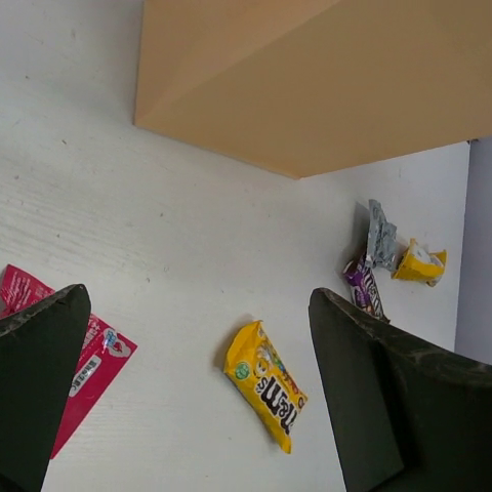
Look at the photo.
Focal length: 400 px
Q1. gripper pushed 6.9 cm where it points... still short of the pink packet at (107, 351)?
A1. no

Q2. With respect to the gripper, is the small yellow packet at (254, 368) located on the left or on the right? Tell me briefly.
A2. Looks like right.

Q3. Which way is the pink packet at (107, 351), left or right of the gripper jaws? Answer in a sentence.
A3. It's left for the pink packet at (107, 351).

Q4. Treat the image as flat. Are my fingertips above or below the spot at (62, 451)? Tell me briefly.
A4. In the image, the fingertips are above the spot at (62, 451).

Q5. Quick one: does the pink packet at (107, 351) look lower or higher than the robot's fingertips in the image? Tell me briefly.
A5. In the image, the pink packet at (107, 351) appears lower than the robot's fingertips.

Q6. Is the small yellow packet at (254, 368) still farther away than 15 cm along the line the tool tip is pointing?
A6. no

